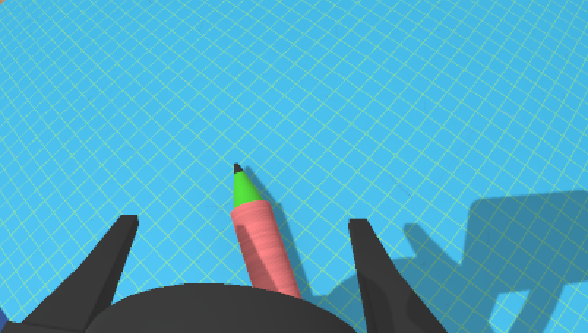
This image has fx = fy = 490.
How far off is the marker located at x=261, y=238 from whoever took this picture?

210 millimetres, roughly.

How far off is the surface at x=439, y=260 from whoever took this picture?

218 millimetres, roughly.

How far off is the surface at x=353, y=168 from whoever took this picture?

240 millimetres, roughly.

